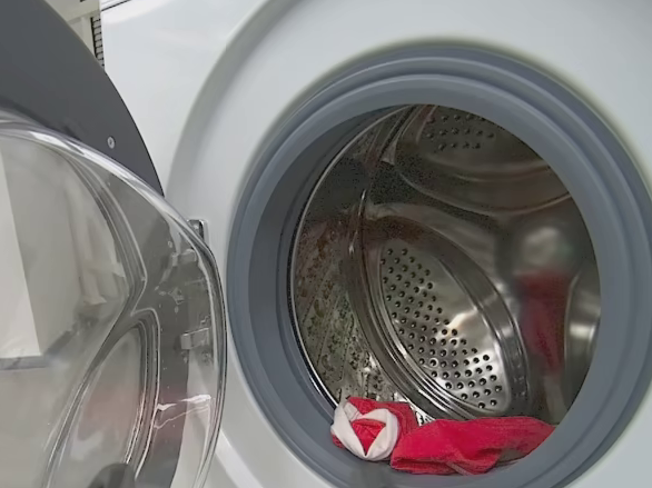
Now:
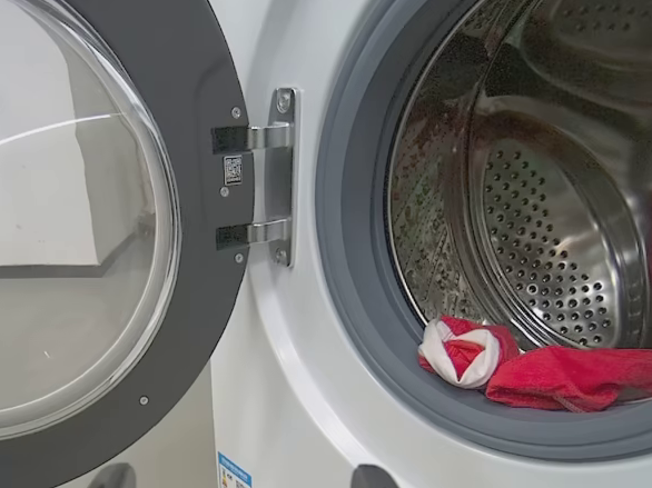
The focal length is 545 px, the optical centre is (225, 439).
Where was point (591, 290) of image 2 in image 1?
[481, 361]
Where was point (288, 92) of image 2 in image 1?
[197, 223]
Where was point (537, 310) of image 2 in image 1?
[440, 380]
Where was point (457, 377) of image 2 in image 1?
[365, 452]
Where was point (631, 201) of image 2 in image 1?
[500, 286]
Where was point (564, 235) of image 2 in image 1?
[453, 315]
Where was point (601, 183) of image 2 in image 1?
[474, 273]
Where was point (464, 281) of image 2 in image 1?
[374, 360]
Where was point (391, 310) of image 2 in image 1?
[303, 395]
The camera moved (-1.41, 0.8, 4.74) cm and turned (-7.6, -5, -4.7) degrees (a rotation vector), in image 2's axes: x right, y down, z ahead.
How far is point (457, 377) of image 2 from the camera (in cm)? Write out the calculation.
Same point in image 1: (365, 452)
Lens distortion: small
With the camera's turn undone = (365, 452) rotated by (7.6, 5, 4.7) degrees = (419, 393)
Parallax in x = 419 - 457 = -38 px
Pixels from centre = 419 - 225 = 194 px
Depth = (focal length × move right - pixels from centre × move ahead) / parallax = (545 × (-1.41) - 194 × 4.74) / (-38) = (-768.45 - 919.56) / (-38) = -1688.01 / (-38) = 44.4 cm
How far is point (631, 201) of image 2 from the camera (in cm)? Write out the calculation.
Same point in image 1: (500, 286)
Lens distortion: too large to triangulate
Estimated depth ≈ 58.1 cm
